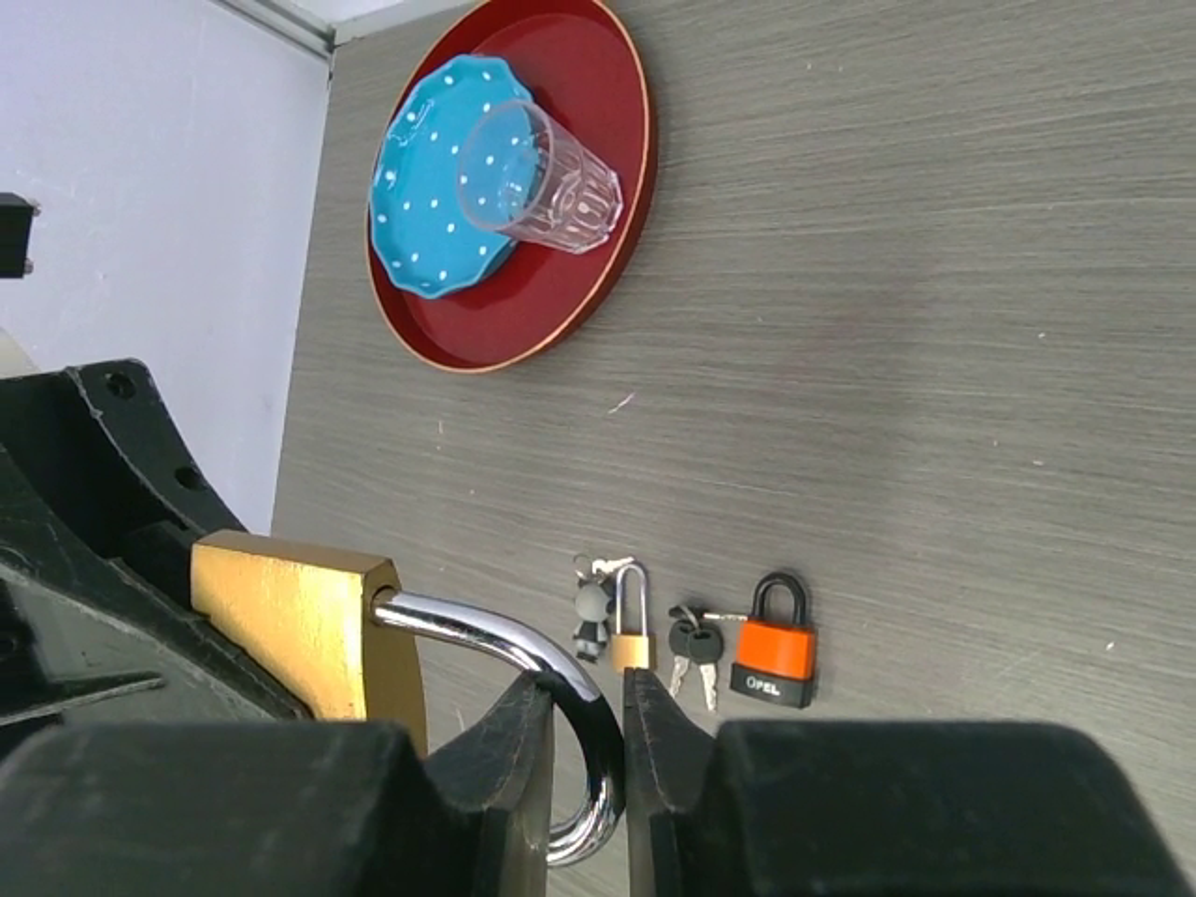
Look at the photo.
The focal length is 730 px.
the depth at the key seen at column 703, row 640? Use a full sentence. The key seen at column 703, row 640 has a depth from the camera of 0.455 metres.
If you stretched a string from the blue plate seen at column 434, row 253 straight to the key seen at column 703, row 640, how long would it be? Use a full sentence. A straight line from the blue plate seen at column 434, row 253 to the key seen at column 703, row 640 would be 0.350 metres long.
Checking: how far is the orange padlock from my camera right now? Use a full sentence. The z-distance from the camera to the orange padlock is 0.418 metres.
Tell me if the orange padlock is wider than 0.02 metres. yes
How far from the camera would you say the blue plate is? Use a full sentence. The estimated depth of the blue plate from the camera is 0.566 metres.
